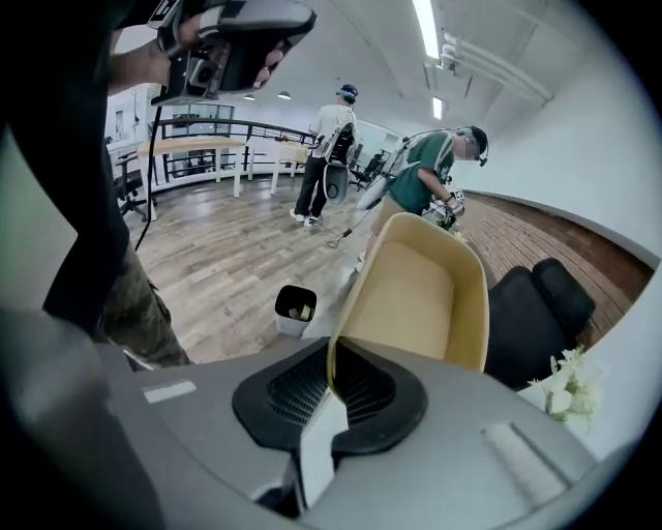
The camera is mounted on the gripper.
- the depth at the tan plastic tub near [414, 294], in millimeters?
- 151 millimeters
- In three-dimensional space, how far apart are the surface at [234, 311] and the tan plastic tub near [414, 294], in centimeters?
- 108.5 centimeters
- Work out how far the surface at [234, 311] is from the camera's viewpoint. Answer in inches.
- 35.4 inches
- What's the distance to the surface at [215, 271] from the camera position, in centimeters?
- 104.6 centimeters
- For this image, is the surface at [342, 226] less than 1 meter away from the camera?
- no
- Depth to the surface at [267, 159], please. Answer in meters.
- 2.673 meters
